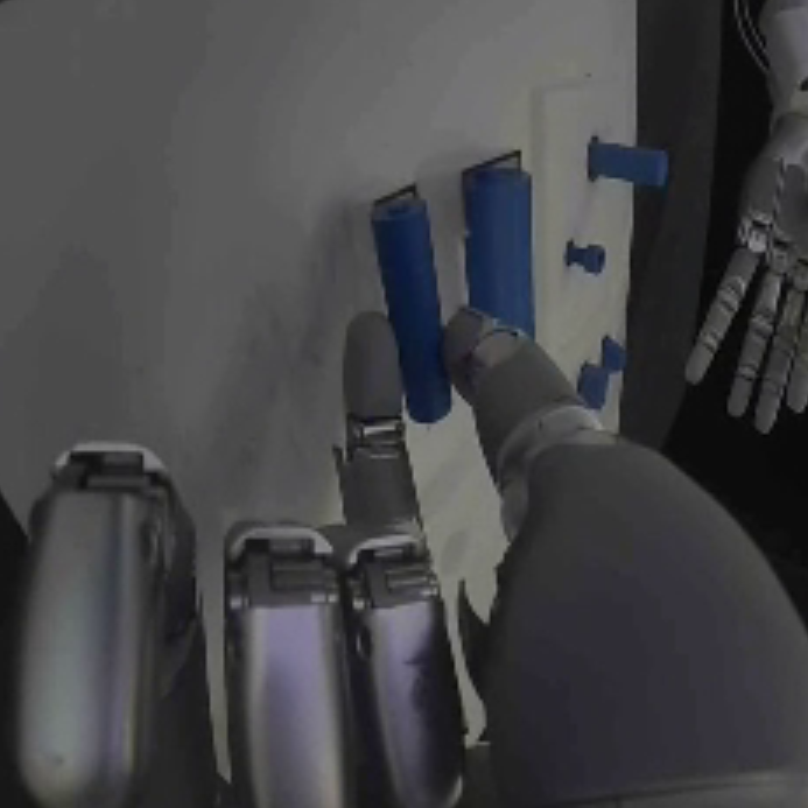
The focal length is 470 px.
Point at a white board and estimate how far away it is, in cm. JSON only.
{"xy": [113, 201], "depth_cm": 8.7}
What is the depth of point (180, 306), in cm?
10.9
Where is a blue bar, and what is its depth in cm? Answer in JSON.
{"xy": [645, 166], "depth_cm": 22.7}
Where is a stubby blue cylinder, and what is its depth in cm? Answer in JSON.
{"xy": [494, 197], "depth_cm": 15.4}
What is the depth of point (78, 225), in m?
0.081
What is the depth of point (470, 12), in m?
0.158
